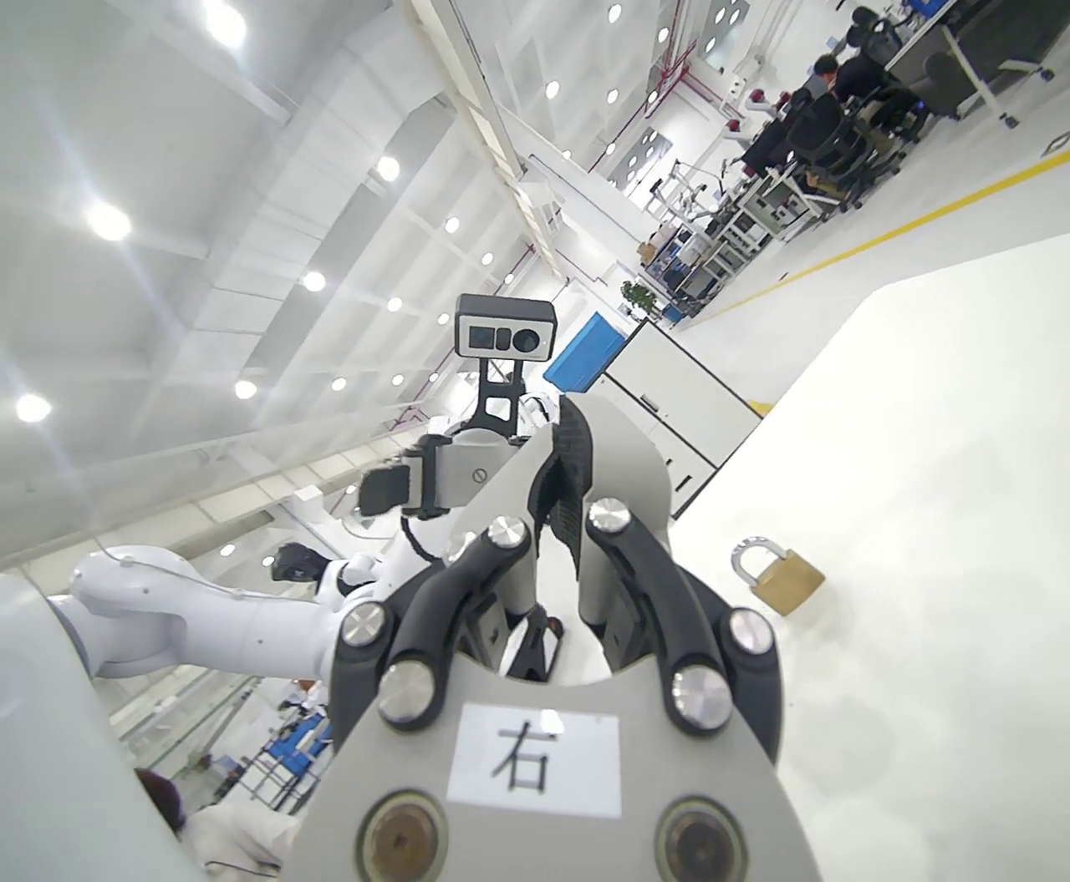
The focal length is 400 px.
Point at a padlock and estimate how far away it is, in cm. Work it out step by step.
Location: (789, 580)
Opposite edges: (754, 593), (790, 550)
Apparent size = sqrt((790 - 754)^2 + (593 - 550)^2) = 56 px
Real size: about 4.2 cm
Distance from the camera = focal length * real size / apparent size = 400 * 4.2 / 56 = 30.0 cm
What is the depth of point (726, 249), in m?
5.795
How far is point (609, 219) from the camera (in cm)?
557.7
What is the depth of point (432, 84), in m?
3.314
